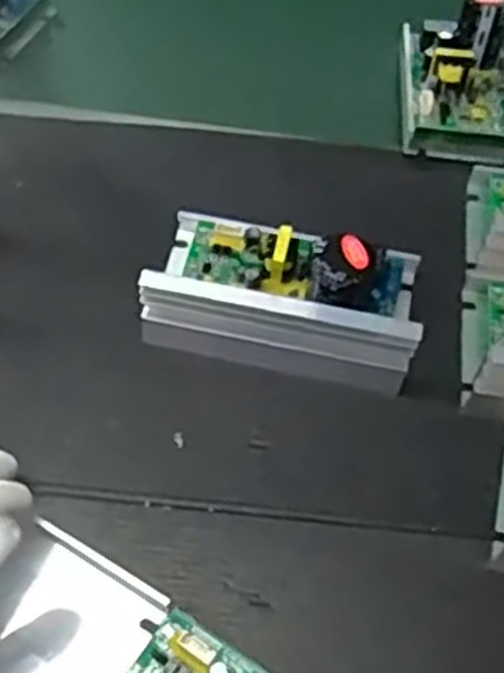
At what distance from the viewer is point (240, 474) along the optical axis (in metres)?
0.396

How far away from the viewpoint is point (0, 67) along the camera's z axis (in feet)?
1.877

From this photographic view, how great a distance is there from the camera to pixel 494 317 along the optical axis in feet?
1.442

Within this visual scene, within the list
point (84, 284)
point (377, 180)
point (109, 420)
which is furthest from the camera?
point (377, 180)

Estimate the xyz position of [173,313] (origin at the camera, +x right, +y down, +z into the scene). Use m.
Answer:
(-0.037, -0.011, 0.407)

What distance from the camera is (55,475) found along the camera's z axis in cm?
37.9

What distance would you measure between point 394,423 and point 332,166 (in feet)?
0.545

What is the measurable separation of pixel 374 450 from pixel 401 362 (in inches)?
1.69

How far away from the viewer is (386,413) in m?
0.416

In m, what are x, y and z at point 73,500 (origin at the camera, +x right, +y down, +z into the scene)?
(-0.080, 0.073, 0.374)

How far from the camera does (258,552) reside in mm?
375

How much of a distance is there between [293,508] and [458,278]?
0.161 metres

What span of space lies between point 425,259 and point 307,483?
15.0 centimetres

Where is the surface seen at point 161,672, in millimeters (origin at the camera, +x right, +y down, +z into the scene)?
(-35, 130, 323)

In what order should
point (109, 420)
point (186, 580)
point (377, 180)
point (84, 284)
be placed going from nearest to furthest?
point (186, 580) → point (109, 420) → point (84, 284) → point (377, 180)

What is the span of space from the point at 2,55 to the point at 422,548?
0.419 m

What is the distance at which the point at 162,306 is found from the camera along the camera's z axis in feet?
1.327

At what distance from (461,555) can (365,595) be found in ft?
0.155

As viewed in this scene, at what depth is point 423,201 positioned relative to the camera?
49.3cm

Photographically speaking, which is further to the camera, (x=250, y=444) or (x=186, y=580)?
(x=250, y=444)

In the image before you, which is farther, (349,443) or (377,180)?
(377,180)

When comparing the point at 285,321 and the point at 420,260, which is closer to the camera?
the point at 285,321

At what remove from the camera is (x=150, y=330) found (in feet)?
1.410
